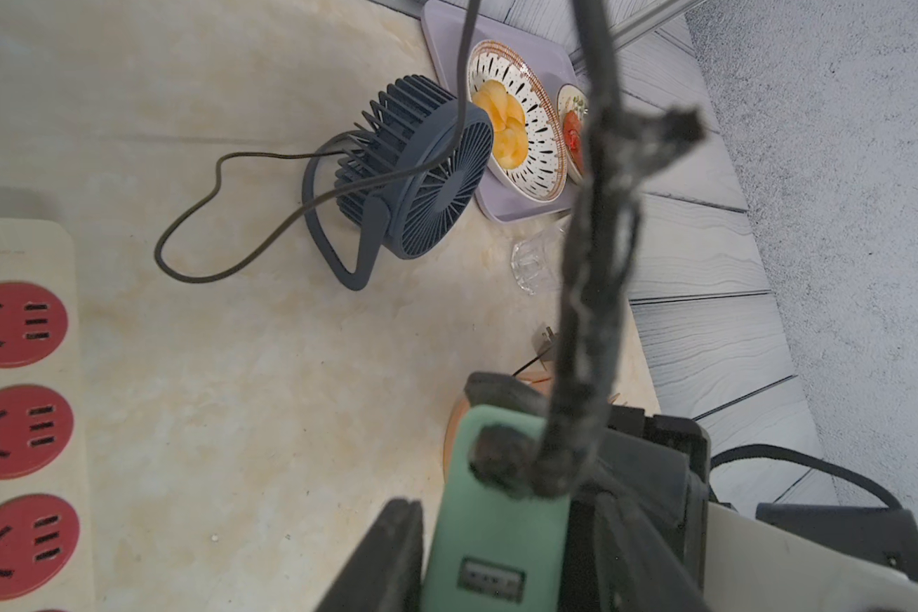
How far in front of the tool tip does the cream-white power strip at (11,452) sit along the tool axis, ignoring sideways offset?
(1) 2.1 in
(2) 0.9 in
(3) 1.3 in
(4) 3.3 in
(4) 3.3 in
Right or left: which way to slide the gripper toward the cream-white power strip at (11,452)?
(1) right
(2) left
(2) left
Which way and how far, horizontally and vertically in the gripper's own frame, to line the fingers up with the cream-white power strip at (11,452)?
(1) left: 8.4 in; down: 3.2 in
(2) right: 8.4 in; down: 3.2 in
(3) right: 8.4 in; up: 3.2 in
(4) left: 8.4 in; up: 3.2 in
(1) left: 8.4 in; down: 3.2 in
